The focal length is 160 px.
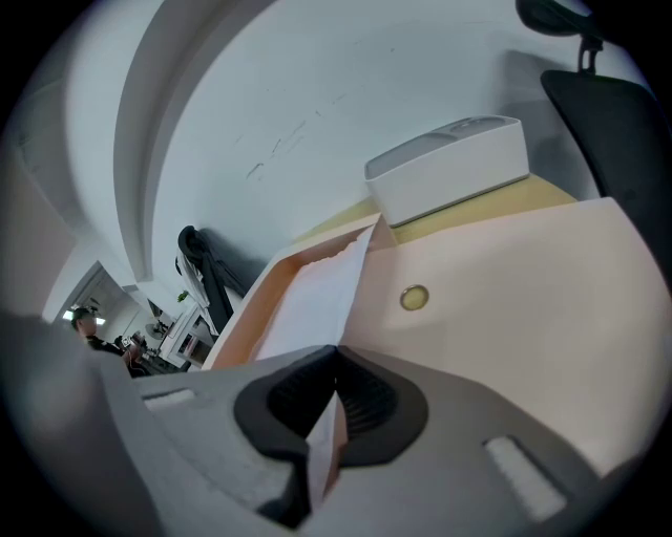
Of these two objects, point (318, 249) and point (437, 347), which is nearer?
point (437, 347)

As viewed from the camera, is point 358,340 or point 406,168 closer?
point 358,340

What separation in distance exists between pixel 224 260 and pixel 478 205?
39.22 inches

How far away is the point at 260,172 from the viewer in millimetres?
412

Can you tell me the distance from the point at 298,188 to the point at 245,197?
20.9 centimetres

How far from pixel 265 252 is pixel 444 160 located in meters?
0.67

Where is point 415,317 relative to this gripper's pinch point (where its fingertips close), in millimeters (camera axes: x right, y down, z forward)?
(80, -6, 29)

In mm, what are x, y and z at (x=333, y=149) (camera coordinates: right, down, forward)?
(-9, -302, 348)

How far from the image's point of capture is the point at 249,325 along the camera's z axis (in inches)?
8.56

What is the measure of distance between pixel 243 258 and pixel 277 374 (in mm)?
778

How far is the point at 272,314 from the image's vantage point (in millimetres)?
250

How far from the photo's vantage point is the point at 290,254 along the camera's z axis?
263 millimetres

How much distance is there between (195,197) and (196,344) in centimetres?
246.7

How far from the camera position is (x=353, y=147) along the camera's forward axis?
1.107 ft

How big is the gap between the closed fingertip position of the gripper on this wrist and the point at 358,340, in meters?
0.06

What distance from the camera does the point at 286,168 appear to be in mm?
397

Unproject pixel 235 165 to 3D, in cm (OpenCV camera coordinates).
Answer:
(-32.0, -32.5, 39.9)

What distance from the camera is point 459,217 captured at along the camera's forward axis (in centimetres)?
18.3

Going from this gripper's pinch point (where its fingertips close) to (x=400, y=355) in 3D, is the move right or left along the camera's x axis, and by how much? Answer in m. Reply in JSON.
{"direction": "right", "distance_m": 0.062}

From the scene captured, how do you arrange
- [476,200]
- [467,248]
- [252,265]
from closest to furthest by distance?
[467,248] → [476,200] → [252,265]

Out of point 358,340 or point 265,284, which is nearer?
point 358,340

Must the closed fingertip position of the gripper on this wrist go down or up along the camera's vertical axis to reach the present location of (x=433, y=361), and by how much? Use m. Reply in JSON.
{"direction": "down", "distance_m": 0.021}

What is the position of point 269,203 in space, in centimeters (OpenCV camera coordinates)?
(-22.6, -21.4, 48.6)

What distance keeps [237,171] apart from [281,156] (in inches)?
6.68

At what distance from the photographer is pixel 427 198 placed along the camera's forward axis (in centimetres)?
20.1

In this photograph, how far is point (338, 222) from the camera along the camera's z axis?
425 mm

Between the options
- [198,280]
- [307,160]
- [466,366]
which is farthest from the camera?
[198,280]
